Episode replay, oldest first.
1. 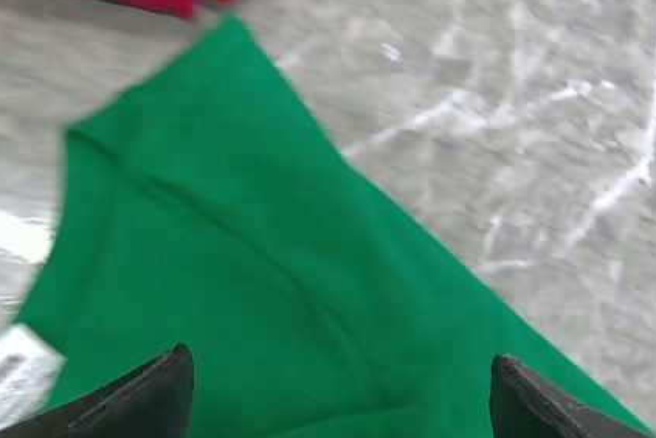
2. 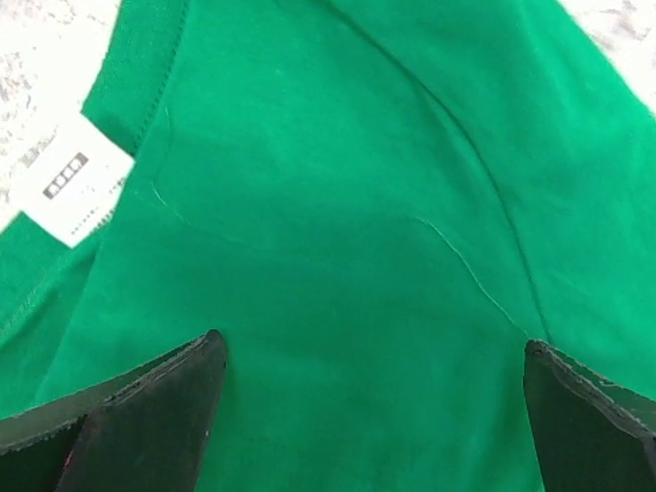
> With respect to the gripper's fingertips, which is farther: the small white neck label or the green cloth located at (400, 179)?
small white neck label
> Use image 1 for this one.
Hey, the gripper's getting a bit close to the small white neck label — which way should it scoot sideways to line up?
left
